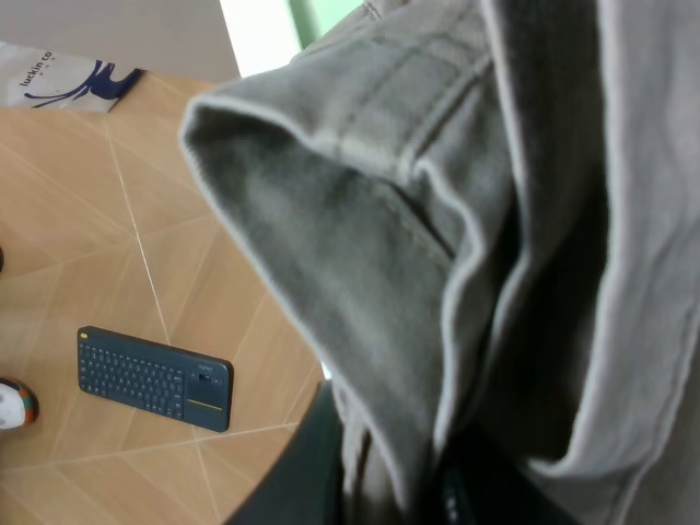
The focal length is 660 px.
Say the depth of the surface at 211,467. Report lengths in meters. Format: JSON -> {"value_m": 1.20}
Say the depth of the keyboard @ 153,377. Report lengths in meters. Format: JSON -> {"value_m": 1.22}
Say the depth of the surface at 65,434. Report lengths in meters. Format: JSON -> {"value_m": 1.35}
